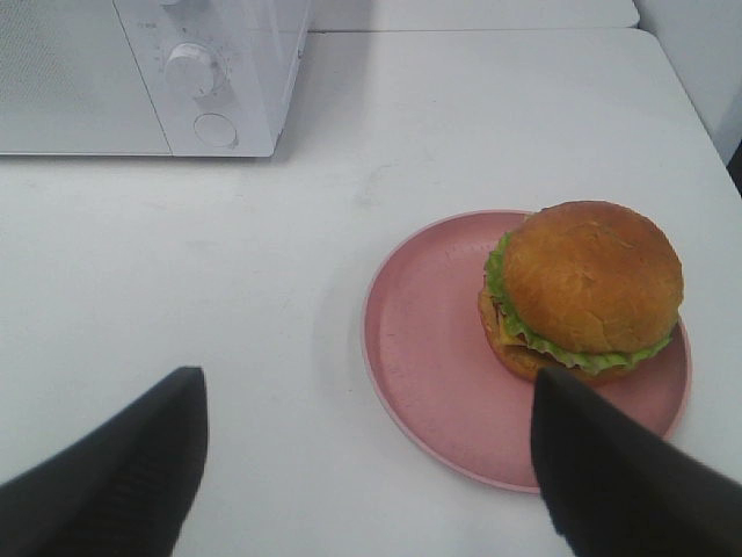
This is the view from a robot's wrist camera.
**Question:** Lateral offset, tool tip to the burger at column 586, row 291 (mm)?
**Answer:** right: 124 mm

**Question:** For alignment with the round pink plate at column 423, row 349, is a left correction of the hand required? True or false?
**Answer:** false

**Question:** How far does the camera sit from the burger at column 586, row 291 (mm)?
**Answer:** approx. 324 mm

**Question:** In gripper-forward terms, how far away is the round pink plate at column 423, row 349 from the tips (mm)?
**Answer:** approx. 250 mm

